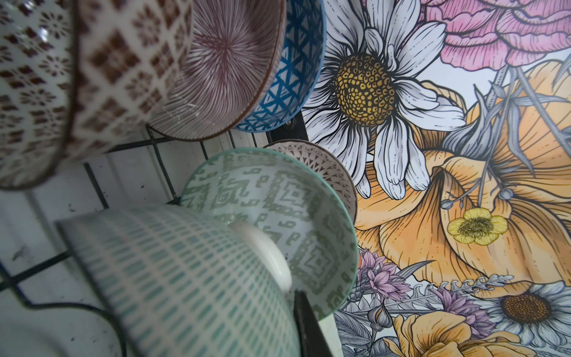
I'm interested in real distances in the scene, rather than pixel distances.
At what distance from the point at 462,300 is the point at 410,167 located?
0.236m

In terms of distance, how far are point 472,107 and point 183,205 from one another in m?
0.355

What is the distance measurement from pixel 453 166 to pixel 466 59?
0.128 metres

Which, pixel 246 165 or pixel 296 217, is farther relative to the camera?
pixel 296 217

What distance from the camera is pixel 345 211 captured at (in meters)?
0.104

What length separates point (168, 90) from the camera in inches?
2.57

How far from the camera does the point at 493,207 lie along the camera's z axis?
0.927 ft

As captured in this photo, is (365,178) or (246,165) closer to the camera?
(246,165)

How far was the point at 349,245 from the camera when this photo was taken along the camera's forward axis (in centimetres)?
11.1

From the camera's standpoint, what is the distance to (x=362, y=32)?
282 mm

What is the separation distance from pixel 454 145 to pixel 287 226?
0.276m

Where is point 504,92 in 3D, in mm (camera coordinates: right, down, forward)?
(272, -111, 243)

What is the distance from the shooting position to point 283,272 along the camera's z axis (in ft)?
0.300

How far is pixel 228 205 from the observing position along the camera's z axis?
0.164 meters

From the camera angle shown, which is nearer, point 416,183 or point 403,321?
point 416,183

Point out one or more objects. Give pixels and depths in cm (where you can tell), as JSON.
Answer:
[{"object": "dotted bowl", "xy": [334, 167], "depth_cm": 17.1}, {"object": "mosaic bowl", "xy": [62, 77]}]

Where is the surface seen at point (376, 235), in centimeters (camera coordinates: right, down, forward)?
(17.7, 8.0, 36.9)

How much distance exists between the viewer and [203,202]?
14.4cm
